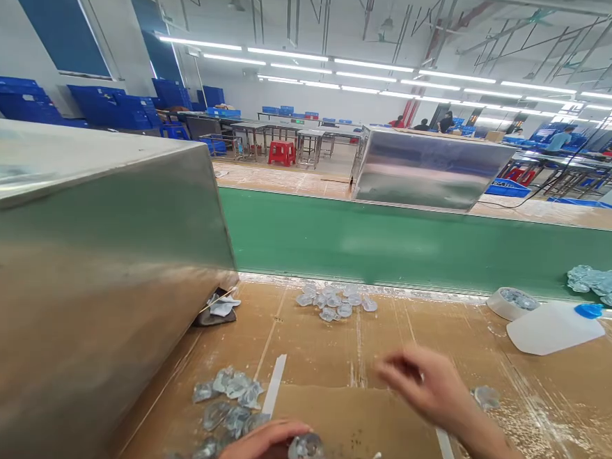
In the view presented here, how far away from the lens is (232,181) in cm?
116.6

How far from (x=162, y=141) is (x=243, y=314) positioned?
16.33 inches

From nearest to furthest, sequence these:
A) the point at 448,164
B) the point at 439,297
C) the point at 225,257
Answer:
the point at 225,257 → the point at 439,297 → the point at 448,164

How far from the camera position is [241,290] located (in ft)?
1.71

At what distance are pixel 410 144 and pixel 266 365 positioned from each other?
983mm

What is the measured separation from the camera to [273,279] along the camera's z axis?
55.8 cm

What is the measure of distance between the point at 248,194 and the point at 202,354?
0.94 metres

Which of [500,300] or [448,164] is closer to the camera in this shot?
[500,300]

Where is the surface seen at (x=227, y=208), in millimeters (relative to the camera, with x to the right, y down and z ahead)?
(-453, -168, 1347)

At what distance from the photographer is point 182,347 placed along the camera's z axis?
0.41 meters

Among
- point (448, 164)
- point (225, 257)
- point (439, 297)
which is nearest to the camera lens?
point (225, 257)

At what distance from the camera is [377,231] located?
115.6cm

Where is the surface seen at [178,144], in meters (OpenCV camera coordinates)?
(-0.150, -0.135, 0.277)

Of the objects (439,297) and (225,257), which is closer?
(225,257)

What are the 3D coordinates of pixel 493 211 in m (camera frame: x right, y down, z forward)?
(0.995, -0.125, 1.038)

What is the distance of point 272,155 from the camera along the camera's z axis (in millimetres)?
4047

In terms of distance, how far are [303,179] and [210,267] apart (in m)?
0.98

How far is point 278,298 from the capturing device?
1.640 feet

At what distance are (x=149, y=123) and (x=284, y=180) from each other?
655.0 centimetres

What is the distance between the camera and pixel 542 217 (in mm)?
1005

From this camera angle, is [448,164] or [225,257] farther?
[448,164]

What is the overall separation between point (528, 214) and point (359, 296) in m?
1.23

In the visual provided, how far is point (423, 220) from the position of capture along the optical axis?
0.98m
